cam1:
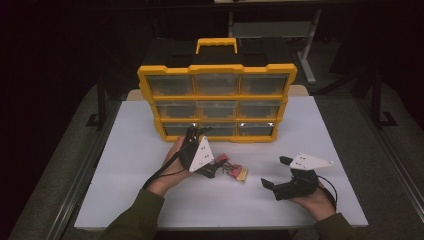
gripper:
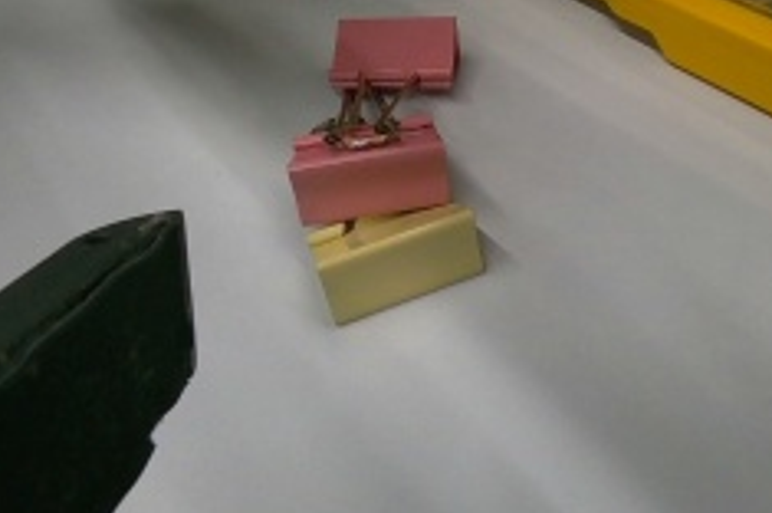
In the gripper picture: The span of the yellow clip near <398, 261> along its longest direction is 42 millimeters.
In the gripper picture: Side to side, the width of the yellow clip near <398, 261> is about 22 millimeters.
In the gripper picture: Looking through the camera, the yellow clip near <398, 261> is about 181 millimeters away.
